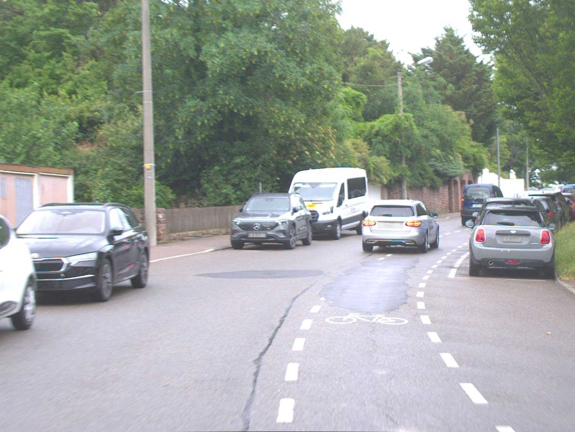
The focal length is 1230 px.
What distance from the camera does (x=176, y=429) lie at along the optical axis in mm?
8661

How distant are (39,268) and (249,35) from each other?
33181mm

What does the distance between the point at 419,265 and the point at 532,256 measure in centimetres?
692

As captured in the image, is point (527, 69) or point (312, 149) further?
point (312, 149)

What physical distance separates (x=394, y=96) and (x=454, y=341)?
63.0 m

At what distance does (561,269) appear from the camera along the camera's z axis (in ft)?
88.4

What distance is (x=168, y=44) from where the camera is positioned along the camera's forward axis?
46.2m

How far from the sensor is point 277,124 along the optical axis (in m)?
46.7

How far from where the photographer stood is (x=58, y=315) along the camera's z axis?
17692mm

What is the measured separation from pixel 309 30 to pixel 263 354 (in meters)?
35.5

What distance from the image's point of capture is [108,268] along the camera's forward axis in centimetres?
1847

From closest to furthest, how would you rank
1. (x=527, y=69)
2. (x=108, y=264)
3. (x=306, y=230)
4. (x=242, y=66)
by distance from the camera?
(x=108, y=264) < (x=527, y=69) < (x=306, y=230) < (x=242, y=66)

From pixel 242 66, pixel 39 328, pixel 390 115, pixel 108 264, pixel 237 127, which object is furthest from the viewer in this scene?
pixel 390 115

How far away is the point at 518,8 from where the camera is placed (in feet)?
88.4

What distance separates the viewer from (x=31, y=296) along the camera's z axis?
47.2ft

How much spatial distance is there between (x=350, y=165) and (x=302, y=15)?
851cm

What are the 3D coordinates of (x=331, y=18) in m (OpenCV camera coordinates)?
(1.71, -7.53, 47.35)

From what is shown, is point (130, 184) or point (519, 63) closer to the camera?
point (519, 63)

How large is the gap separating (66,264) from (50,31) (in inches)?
1759

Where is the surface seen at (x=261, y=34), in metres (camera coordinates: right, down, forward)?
(-1.02, -7.16, 48.98)

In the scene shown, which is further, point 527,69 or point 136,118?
point 136,118

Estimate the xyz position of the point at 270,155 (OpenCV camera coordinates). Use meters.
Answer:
(-0.68, -2.37, 48.57)

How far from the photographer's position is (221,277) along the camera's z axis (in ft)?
85.8
